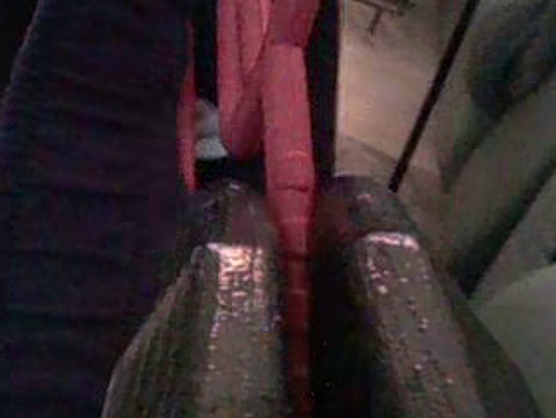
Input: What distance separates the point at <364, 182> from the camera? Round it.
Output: about 3 inches
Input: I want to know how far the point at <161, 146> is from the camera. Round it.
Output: about 6 inches
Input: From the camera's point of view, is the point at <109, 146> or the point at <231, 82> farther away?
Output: the point at <109, 146>
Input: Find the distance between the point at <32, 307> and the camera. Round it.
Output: about 5 inches
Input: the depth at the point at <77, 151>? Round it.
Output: about 5 inches
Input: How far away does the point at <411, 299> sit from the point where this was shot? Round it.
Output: about 3 inches
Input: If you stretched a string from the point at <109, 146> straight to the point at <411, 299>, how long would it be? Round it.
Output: about 4 inches
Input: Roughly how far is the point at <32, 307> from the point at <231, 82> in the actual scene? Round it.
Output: about 2 inches
